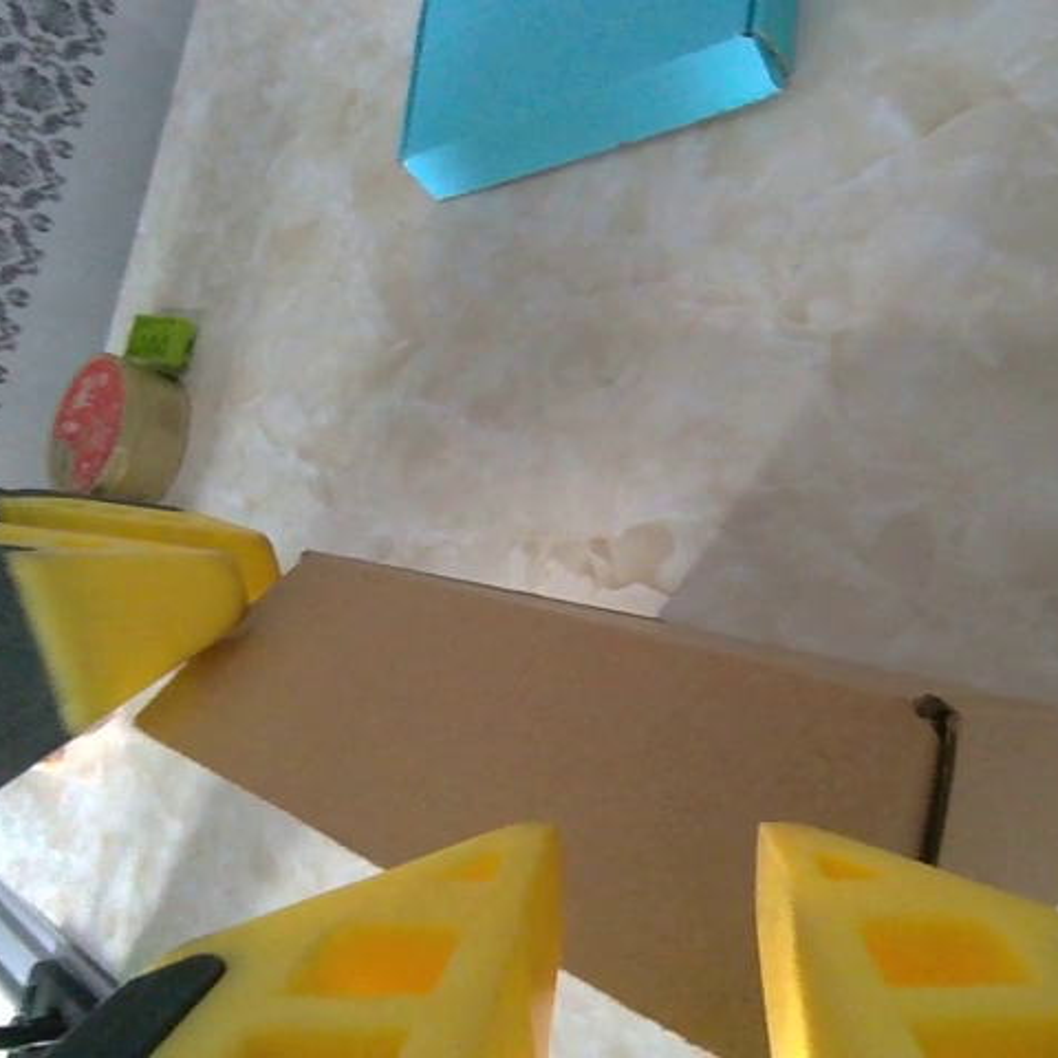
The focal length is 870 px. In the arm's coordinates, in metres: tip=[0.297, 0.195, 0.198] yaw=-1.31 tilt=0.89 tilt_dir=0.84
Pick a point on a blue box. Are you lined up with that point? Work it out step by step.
Blue box: at (525, 87)
Going straight down, the gripper lands at: (1030, 803)
Error right in the picture ≈ -0.167 m
Error up in the picture ≈ 0.299 m
Picture right, in the arm's axes = (cos(yaw), sin(yaw)) = (cos(-1.31), sin(-1.31)) = (0.258, -0.966)
Picture up, in the arm's axes = (-sin(yaw), cos(yaw)) = (0.966, 0.258)
Move = error right × picture right + error up × picture up = -0.167 × (0.258, -0.966) + 0.299 × (0.966, 0.258) = (0.246, 0.238) m
Target = tip + move = (0.297, 0.195) + (0.246, 0.238) = (0.543, 0.433) m
Length of the move = √(0.246² + 0.238²) = 0.342 m
Lined up (within 0.02 m)? 0.342 ≥ 0.02, so no
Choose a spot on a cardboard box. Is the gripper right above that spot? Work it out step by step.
Cardboard box: at (413, 710)
Going straight down, the gripper lands at: (1030, 803)
Error right in the picture ≈ -0.074 m
Error up in the picture ≈ 0.021 m
Picture right, in the arm's axes = (cos(yaw), sin(yaw)) = (cos(-1.31), sin(-1.31)) = (0.258, -0.966)
Picture up, in the arm's axes = (-sin(yaw), cos(yaw)) = (0.966, 0.258)
Move = error right × picture right + error up × picture up = -0.074 × (0.258, -0.966) + 0.021 × (0.966, 0.258) = (0.001, 0.077) m
Target = tip + move = (0.297, 0.195) + (0.001, 0.077) = (0.298, 0.272) m
Length of the move = √(0.001² + 0.077²) = 0.077 m
Lined up (within 0.02 m)? 0.077 ≥ 0.02, so no
